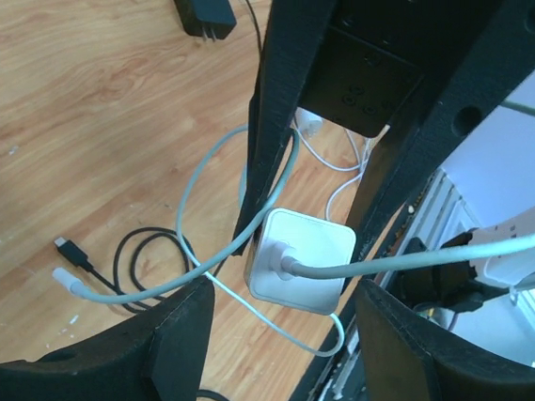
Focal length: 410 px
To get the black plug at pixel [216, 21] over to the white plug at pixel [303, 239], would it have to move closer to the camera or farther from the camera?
Closer.
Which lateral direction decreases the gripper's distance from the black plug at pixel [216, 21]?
Left.
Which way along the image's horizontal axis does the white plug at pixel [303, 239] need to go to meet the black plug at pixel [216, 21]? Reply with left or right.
Left.
